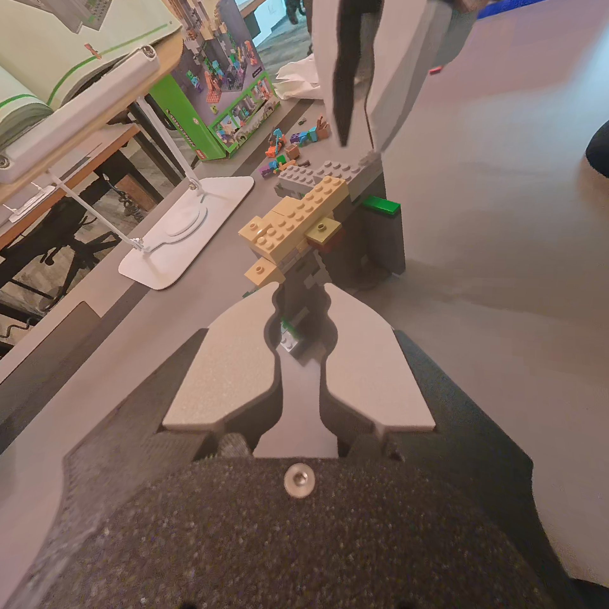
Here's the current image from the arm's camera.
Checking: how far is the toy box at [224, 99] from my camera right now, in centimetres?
about 45 cm
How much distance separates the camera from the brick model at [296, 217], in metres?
about 0.14 m
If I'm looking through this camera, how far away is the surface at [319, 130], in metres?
about 0.38 m
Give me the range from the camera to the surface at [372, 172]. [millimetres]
about 161 mm
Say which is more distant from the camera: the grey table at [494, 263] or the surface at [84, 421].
the surface at [84, 421]
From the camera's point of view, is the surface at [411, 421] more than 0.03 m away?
yes
